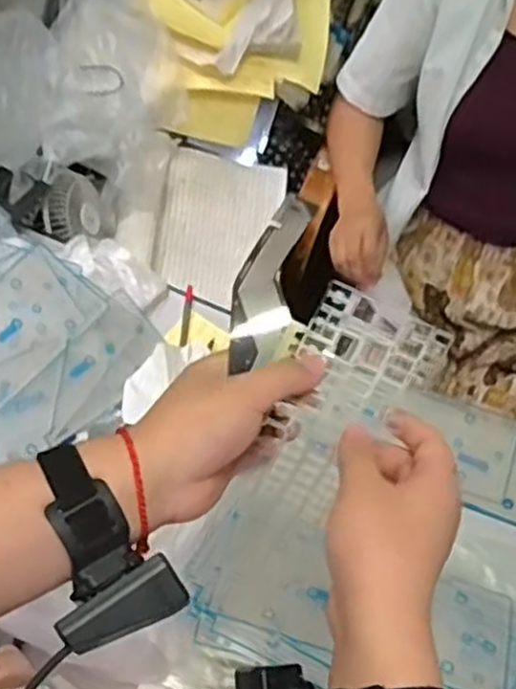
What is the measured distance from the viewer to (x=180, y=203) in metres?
1.139

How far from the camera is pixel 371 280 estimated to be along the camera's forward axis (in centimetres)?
108.8

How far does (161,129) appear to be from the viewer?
3.611 feet

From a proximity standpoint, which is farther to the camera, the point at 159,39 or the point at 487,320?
the point at 487,320

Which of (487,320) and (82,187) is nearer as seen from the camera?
(82,187)

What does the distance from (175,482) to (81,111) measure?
736 millimetres

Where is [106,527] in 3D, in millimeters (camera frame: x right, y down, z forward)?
(-77, 93, 366)

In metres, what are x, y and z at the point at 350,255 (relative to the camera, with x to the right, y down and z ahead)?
(0.120, -0.109, 1.086)

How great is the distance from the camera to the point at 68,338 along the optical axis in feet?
2.743

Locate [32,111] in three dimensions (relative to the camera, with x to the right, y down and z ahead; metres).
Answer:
(-0.286, -0.280, 1.001)

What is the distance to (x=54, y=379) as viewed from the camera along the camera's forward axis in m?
0.806

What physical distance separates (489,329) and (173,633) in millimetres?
750

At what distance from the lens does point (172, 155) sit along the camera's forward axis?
1116 millimetres

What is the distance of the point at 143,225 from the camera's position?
3.597 ft

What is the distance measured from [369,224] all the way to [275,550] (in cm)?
53.8

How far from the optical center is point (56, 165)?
39.22 inches

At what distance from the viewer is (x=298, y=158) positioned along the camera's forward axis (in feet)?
4.238

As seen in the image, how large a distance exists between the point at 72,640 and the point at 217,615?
0.329 metres

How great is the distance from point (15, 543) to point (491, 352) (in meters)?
0.994

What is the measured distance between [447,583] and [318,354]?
0.389m
